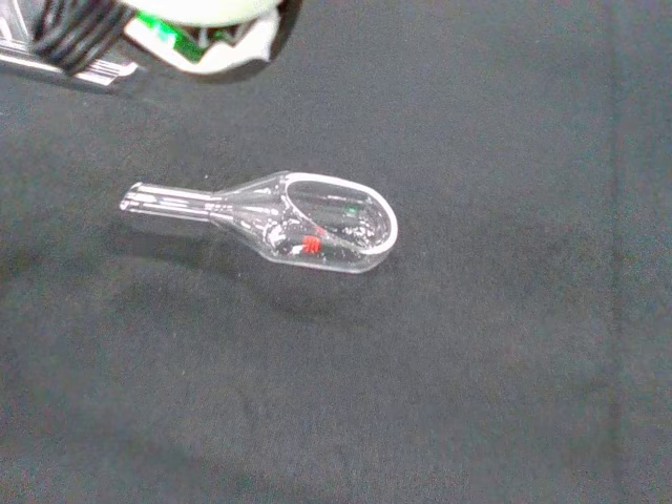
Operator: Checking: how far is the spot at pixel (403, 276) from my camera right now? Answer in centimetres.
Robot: 25.7 centimetres
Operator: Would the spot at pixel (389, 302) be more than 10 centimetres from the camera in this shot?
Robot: Yes
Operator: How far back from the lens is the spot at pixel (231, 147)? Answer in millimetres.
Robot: 290 millimetres
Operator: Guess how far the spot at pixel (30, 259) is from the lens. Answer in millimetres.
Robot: 245 millimetres
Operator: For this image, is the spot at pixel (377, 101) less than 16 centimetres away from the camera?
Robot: No
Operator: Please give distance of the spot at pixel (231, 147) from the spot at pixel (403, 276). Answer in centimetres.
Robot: 9.9 centimetres
